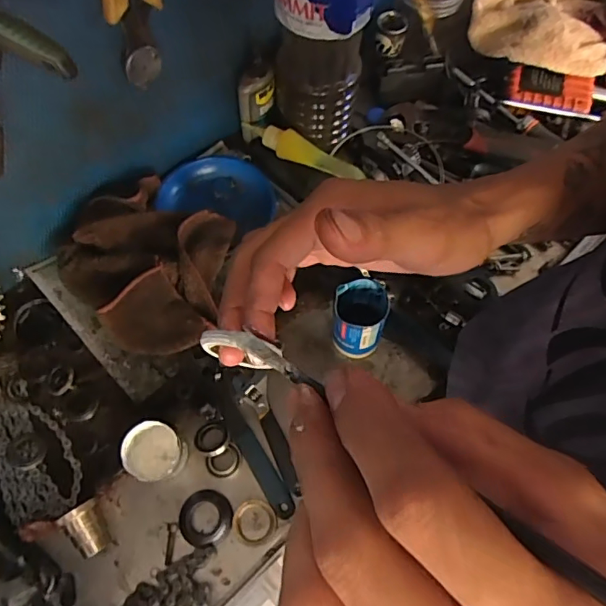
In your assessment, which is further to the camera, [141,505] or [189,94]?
[189,94]

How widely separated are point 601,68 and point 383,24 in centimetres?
29.7

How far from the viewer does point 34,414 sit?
0.51 m

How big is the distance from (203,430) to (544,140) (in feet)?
1.81

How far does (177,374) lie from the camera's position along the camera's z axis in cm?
52.7

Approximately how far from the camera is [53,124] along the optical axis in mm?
479

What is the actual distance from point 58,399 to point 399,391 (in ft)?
1.19

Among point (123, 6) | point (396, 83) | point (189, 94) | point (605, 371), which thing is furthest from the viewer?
point (396, 83)

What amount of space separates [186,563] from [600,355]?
1.282ft

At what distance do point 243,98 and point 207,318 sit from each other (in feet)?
0.88

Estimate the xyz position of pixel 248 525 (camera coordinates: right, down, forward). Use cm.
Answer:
(-5.1, 21.2, 47.1)

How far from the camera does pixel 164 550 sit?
46.7cm

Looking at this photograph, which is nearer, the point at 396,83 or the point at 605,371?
the point at 605,371

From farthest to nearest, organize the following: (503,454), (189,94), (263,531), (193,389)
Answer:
(189,94) → (193,389) → (263,531) → (503,454)

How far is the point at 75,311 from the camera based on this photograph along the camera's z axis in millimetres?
553

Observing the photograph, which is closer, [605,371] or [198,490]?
[605,371]

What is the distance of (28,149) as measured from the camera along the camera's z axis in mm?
482

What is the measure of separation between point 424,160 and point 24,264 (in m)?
0.51

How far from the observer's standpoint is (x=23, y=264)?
56.5 cm

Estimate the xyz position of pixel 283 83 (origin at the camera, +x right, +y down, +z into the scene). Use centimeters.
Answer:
(-2.3, -26.4, 59.4)

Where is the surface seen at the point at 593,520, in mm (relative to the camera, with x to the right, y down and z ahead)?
(79, 59, 134)

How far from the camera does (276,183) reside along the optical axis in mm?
645

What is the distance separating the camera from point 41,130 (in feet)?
1.55
